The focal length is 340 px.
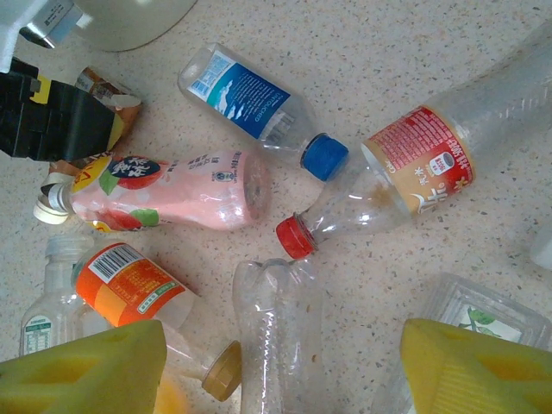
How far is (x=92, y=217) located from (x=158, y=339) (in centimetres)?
24.0

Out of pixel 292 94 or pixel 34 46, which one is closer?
pixel 292 94

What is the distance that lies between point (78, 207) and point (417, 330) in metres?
0.290

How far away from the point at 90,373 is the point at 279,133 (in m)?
0.208

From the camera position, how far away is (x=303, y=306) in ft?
0.758

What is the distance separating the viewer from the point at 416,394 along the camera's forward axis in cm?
8.5

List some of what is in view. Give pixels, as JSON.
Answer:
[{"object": "bare clear bottle", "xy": [276, 328]}]

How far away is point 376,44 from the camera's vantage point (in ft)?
0.947

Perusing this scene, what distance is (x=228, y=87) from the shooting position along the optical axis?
0.869ft

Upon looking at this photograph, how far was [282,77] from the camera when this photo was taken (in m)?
0.314

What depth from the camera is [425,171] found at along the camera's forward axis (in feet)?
0.650

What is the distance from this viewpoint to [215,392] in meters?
0.234

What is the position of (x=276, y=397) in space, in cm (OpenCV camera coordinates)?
(-0.1, 12.2, 22.0)

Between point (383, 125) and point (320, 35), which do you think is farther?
point (320, 35)

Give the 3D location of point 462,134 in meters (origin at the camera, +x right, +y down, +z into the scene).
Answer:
(0.107, -0.044, 0.193)

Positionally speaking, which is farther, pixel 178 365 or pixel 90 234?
pixel 90 234

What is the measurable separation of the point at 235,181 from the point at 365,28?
18.4 centimetres

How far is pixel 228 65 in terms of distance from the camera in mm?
271
